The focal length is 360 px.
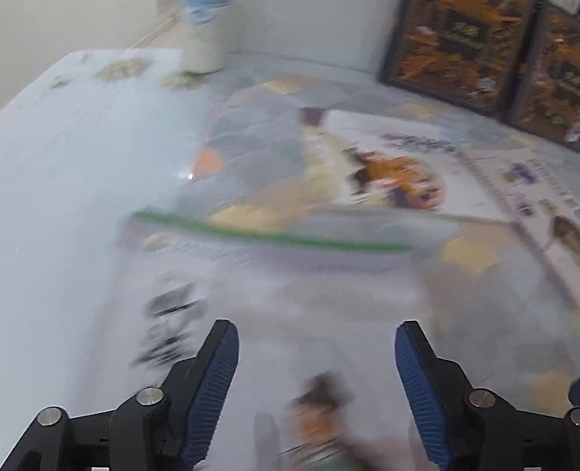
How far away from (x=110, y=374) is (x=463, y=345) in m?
0.232

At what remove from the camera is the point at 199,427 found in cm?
7.8

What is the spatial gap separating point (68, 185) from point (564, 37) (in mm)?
694

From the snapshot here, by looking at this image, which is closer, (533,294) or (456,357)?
(456,357)

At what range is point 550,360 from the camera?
0.213 m

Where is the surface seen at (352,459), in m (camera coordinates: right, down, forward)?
(0.032, 0.122, 0.166)

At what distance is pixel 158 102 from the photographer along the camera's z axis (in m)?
0.394

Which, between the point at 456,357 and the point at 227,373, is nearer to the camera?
the point at 227,373

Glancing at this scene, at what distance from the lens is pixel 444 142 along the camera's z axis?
390 millimetres

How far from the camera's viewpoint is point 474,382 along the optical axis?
201 mm

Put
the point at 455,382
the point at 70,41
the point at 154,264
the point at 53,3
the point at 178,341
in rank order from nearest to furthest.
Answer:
the point at 455,382 → the point at 178,341 → the point at 154,264 → the point at 53,3 → the point at 70,41

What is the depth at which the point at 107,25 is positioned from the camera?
159.2 cm

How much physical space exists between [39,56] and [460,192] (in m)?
1.702

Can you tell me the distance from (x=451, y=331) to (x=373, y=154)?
193mm

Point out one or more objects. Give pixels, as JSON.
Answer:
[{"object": "white wall", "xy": [26, 11]}]

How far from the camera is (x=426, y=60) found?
45.5 cm

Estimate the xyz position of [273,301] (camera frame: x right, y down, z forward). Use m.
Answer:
(-0.011, 0.043, 0.230)

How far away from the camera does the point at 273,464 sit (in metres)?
0.161
